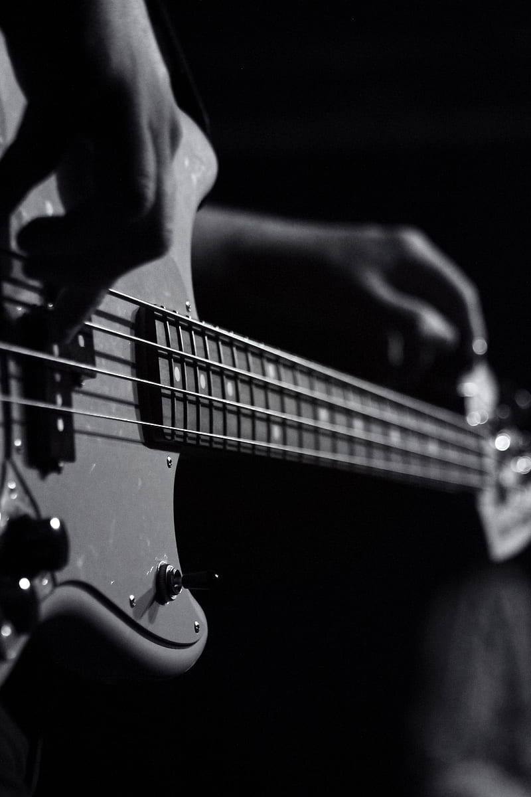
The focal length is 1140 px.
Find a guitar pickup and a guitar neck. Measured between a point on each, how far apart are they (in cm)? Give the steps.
Guitar pickup: pixel (52, 390), depth ≈ 64.6 cm
Guitar neck: pixel (294, 407), depth ≈ 87.9 cm
Gap in the image plane ≈ 14.3 cm
Depth gap = 87.9 - 64.6 = 23.3 cm
Total distance = √(gap in the image plane² + depth gap²) = √(14.3² + 23.3²) = 27.3 cm
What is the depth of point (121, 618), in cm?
68.2
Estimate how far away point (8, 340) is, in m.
0.627
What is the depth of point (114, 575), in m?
0.677
